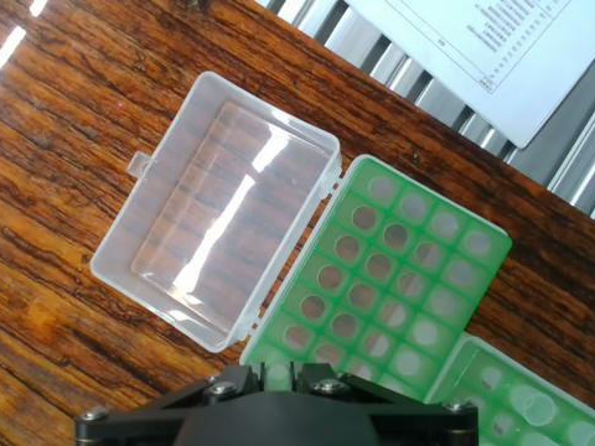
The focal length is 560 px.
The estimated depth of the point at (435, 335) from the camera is 28 centimetres.
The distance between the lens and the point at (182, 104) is 38 centimetres.
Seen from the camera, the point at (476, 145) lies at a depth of 41 centimetres.
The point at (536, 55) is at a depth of 41 centimetres.
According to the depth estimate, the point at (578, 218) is 42 centimetres from the camera.
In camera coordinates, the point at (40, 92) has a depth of 39 centimetres.
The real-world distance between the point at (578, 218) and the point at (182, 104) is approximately 30 centimetres.
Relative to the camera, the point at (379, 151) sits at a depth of 41 centimetres.
